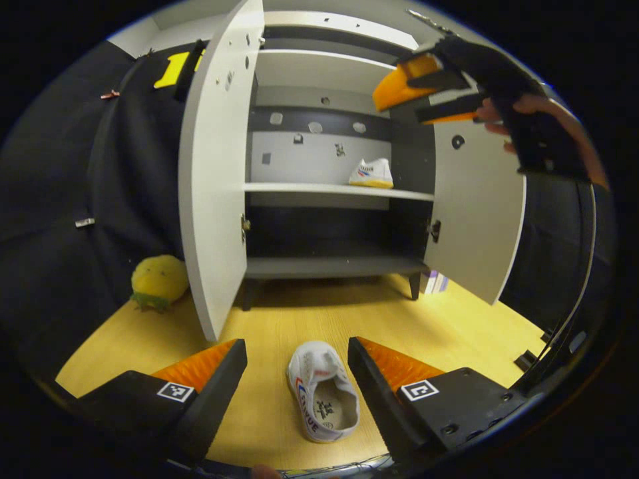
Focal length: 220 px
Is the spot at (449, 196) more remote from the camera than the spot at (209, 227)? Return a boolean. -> True
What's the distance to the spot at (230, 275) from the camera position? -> 0.300 metres
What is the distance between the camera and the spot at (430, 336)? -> 0.387 metres
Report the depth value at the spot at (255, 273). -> 0.416 metres
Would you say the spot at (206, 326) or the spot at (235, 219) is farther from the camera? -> The spot at (235, 219)
